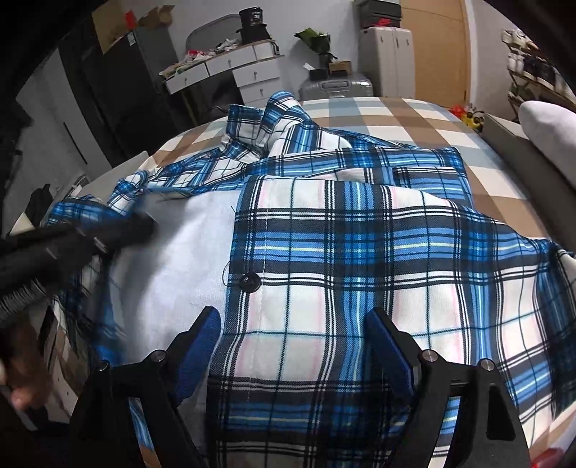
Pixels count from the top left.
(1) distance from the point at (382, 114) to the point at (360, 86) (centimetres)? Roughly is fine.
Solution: 97 cm or so.
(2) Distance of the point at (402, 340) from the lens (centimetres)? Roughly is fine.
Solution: 8 cm.
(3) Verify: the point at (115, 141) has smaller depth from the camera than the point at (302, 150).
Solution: no
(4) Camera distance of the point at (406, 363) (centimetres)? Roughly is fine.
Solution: The point at (406, 363) sits about 7 cm away.
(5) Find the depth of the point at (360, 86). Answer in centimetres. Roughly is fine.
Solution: The point at (360, 86) sits about 100 cm away.
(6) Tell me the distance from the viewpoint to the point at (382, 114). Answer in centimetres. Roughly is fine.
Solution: The camera is 36 cm from the point at (382, 114).
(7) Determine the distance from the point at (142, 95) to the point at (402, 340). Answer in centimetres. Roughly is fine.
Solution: I get 221 cm.
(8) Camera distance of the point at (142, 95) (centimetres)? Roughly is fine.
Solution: 122 cm from the camera.
